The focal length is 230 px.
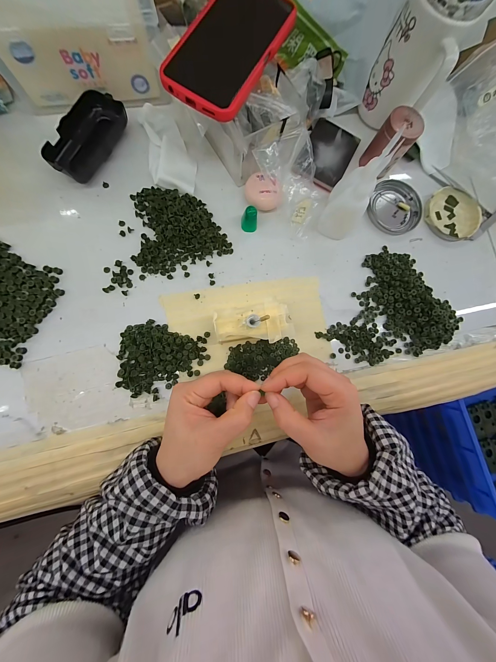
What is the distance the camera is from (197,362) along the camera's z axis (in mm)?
274

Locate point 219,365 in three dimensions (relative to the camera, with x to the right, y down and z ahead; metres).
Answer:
(-0.034, 0.042, 0.275)

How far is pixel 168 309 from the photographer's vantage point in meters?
0.28

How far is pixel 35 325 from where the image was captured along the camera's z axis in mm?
254

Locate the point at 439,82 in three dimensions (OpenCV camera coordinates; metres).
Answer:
(0.218, -0.283, 0.259)

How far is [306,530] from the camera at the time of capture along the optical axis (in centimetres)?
21.2

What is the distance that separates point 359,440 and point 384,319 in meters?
0.18

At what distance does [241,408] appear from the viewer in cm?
19.5

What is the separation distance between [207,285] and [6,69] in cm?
30.6

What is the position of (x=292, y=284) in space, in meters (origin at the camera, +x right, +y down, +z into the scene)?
(0.058, -0.061, 0.299)

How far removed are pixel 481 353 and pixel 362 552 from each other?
11.75 inches

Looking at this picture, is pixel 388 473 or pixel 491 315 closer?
pixel 388 473

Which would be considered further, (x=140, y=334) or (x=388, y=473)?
(x=140, y=334)

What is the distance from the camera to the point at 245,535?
0.21 meters

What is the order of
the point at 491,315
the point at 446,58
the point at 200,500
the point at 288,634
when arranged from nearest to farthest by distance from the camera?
the point at 288,634, the point at 200,500, the point at 446,58, the point at 491,315

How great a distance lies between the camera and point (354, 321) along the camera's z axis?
30.1 cm

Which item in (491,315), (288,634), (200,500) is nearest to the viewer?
(288,634)

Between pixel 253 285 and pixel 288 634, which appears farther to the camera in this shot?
pixel 253 285

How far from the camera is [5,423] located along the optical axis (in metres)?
0.24

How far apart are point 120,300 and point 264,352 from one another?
7.19 inches

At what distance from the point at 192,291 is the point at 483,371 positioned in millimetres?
401

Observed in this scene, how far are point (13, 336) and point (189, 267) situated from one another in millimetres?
205

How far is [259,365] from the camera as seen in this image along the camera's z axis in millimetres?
278
